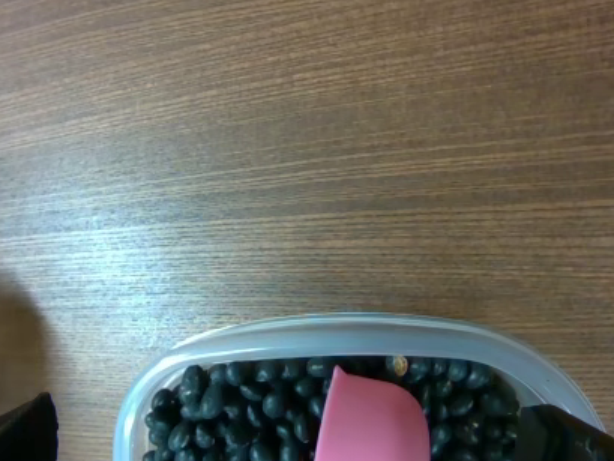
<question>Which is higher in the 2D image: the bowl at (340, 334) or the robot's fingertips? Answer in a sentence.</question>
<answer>In the 2D image, the bowl at (340, 334) appears higher than the robot's fingertips.</answer>
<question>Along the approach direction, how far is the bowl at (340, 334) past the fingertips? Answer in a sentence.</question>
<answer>The bowl at (340, 334) lies ahead of the gripper tips, along the gripper axis, by 5.9 cm.</answer>
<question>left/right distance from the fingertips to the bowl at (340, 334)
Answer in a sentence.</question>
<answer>The lateral offset of the bowl at (340, 334) from the gripper fingertips is 1.5 cm to the right.</answer>
